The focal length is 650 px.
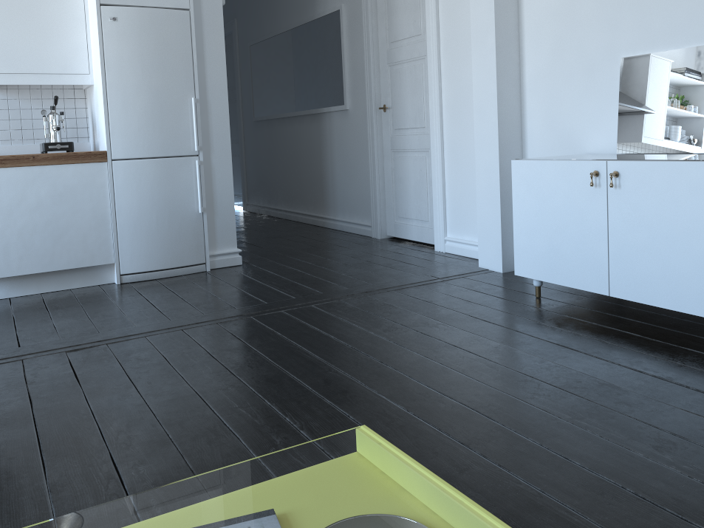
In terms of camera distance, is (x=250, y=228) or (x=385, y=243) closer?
(x=385, y=243)

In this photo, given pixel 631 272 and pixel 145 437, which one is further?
pixel 631 272

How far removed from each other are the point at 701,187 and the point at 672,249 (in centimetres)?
28

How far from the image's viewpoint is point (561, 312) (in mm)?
3178

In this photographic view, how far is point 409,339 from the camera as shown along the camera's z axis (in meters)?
2.89

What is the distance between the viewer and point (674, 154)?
337 cm

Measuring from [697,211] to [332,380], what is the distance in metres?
1.55

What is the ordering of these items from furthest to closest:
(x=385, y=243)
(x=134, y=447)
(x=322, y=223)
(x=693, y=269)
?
1. (x=322, y=223)
2. (x=385, y=243)
3. (x=693, y=269)
4. (x=134, y=447)

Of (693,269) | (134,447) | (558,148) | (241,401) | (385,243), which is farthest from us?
(385,243)

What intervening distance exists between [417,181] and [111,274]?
239cm

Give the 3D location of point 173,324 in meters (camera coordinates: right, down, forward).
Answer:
(-0.88, 0.30, 3.29)

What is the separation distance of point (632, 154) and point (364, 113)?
8.84 ft

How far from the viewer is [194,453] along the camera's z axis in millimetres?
1959

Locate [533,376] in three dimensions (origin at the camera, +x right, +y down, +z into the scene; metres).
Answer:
(0.65, 0.40, 2.40)

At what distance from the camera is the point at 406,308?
3.40 m

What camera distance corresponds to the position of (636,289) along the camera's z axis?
112 inches

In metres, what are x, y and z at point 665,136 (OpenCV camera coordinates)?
(1.54, -0.63, 3.14)

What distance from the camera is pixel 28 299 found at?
13.2 feet

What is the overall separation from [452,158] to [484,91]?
766 mm

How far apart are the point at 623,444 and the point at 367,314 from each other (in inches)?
63.1

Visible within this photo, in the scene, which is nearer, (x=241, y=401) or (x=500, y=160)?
(x=241, y=401)

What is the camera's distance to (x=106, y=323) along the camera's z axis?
340cm

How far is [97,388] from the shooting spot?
2509mm
